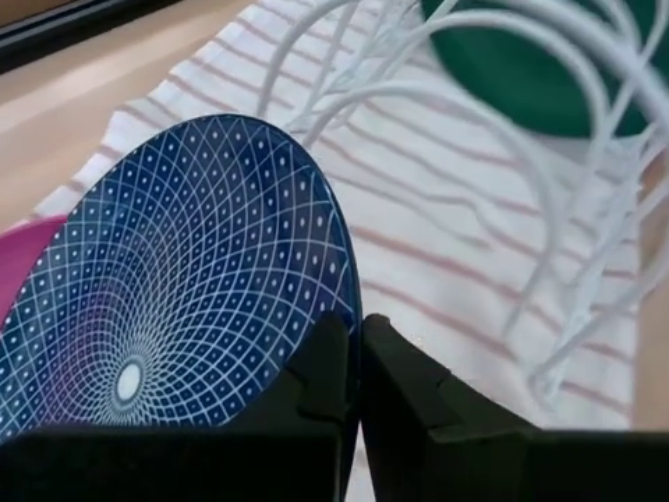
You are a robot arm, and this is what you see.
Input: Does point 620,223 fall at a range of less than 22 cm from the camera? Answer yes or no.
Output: No.
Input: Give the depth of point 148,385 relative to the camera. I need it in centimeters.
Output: 14.1 cm.
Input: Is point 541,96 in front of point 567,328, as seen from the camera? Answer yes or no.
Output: No.
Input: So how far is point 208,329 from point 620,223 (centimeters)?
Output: 35.2 cm.
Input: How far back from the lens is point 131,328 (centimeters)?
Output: 15.4 cm.
